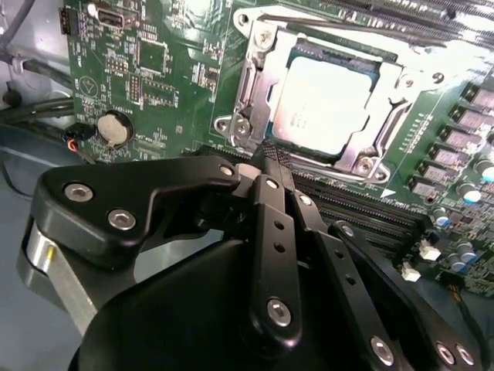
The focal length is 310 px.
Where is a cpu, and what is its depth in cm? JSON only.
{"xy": [328, 94], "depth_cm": 14.7}
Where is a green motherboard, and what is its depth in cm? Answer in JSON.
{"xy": [155, 86], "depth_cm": 17.3}
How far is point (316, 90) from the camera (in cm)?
14.7
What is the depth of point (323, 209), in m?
0.189
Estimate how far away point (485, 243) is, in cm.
18.0
